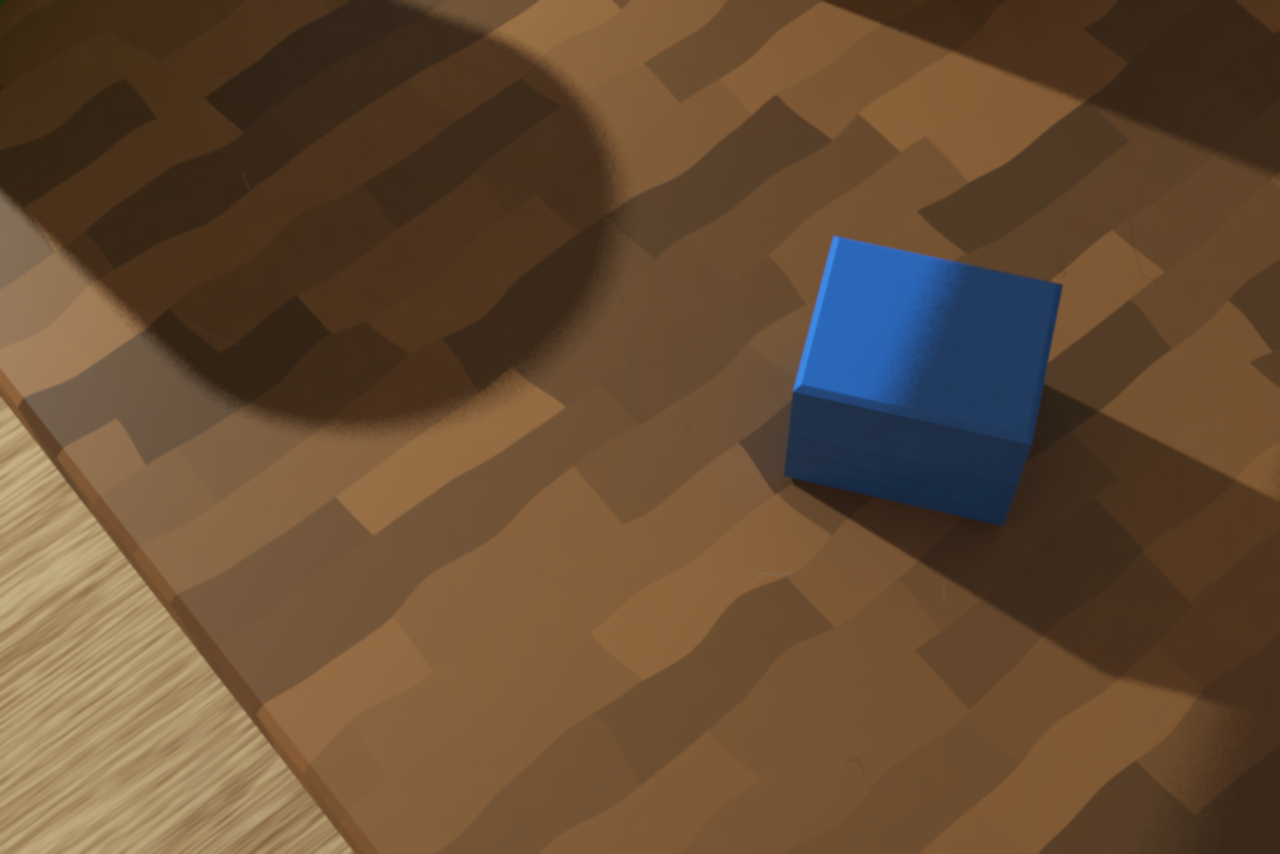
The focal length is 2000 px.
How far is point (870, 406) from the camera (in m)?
0.359
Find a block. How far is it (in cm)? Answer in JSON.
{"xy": [921, 380], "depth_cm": 36.0}
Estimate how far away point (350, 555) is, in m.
0.387
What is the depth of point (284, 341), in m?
0.409
